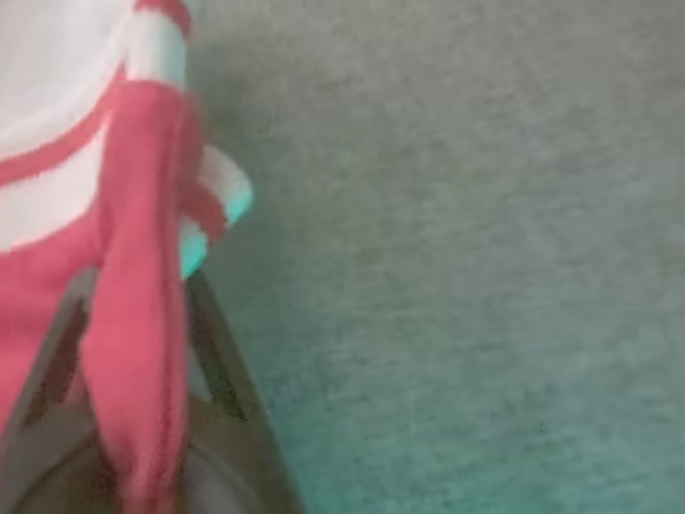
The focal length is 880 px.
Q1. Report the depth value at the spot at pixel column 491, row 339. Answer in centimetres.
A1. Maybe 12.0 centimetres.

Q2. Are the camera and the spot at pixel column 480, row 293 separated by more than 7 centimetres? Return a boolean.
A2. True

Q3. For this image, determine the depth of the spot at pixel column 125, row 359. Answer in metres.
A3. 0.081 metres, roughly.

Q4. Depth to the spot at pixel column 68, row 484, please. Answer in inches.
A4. Close to 2.8 inches.

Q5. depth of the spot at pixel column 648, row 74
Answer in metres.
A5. That's 0.144 metres.

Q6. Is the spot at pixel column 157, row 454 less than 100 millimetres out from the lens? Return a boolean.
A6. True

